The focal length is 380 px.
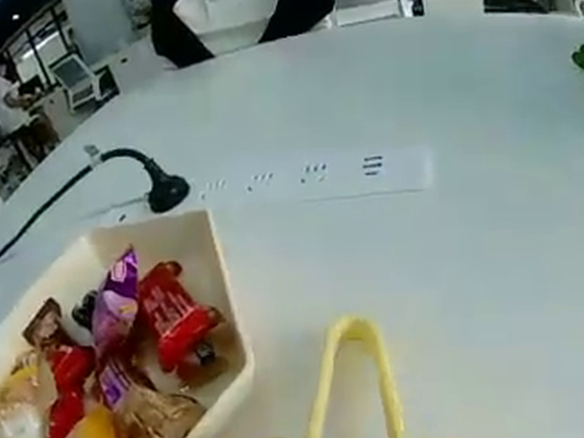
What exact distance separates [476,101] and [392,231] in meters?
0.187

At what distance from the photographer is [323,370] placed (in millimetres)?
147

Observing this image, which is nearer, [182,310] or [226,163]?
[182,310]

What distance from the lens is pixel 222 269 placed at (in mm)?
167

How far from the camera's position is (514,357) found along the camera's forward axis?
12.6cm

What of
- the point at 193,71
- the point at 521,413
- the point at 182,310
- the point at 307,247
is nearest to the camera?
the point at 521,413

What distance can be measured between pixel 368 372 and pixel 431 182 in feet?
0.440

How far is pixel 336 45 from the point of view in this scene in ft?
1.928

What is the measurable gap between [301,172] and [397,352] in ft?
0.547

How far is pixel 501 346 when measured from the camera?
0.433 feet

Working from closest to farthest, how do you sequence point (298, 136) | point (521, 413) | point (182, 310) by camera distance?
point (521, 413) → point (182, 310) → point (298, 136)

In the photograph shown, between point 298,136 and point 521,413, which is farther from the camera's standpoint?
point 298,136

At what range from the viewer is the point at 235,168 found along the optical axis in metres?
0.322

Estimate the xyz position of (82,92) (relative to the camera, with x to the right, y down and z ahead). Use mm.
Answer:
(-2032, -1246, 3091)

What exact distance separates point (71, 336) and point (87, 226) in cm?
17.8

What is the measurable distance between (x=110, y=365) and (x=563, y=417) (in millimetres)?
195

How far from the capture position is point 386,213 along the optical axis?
218 millimetres

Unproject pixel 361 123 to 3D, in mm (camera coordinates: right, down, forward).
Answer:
(58, -85, 322)

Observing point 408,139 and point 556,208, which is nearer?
point 556,208

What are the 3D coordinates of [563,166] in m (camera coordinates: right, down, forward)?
(0.178, -0.042, 0.206)

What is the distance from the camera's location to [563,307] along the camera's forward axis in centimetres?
13.4

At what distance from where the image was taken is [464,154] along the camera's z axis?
0.244 meters

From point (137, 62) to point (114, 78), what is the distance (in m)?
0.354
